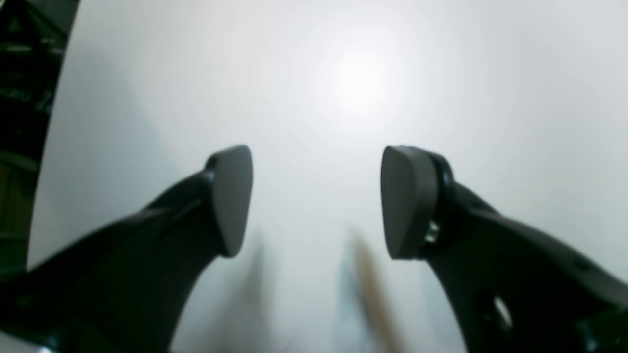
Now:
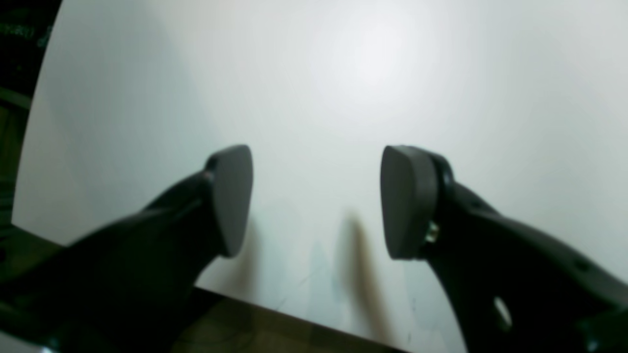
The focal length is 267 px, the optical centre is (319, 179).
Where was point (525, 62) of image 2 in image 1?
[468, 127]
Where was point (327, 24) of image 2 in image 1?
[291, 106]
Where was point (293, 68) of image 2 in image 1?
[265, 147]
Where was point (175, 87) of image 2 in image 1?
[162, 171]
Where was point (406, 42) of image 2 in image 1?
[362, 117]
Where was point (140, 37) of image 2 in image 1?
[129, 128]
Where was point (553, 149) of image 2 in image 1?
[503, 203]
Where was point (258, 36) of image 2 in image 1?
[232, 121]
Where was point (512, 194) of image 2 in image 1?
hidden
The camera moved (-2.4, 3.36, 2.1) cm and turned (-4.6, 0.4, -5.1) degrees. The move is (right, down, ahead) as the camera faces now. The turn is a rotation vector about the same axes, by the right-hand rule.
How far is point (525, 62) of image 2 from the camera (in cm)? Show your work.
Same point in image 1: (468, 127)
Lens distortion: small
With the camera's turn undone = (468, 127) rotated by (4.6, -0.4, 5.1) degrees = (473, 118)
Shift in y = 118 - 62 = 56 px
Pixels from centre = 118 - 179 = -61 px
Depth = (focal length × move down - pixels from centre × move ahead) / shift = (267 × 3.36 - (-61) × 2.1) / 56 = (897.12 - (-128.1)) / 56 = 1025.22 / 56 = 18.3 cm
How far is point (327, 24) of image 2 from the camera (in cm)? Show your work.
Same point in image 1: (291, 106)
Lens distortion: small
With the camera's turn undone = (291, 106) rotated by (4.6, -0.4, 5.1) degrees = (296, 80)
Shift in y = 80 - 24 = 56 px
Pixels from centre = 80 - 179 = -99 px
Depth = (focal length × move down - pixels from centre × move ahead) / shift = (267 × 3.36 - (-99) × 2.1) / 56 = (897.12 - (-207.9)) / 56 = 1105.02 / 56 = 19.7 cm
